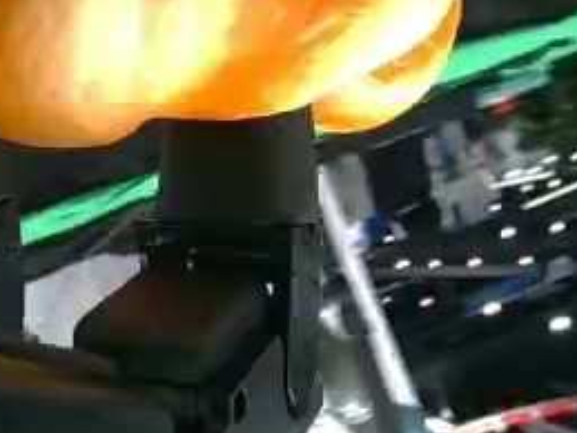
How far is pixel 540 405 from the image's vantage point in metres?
5.64

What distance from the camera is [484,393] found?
5675 millimetres

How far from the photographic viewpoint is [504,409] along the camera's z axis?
223.50 inches

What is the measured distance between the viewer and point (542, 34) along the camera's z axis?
3.119 feet
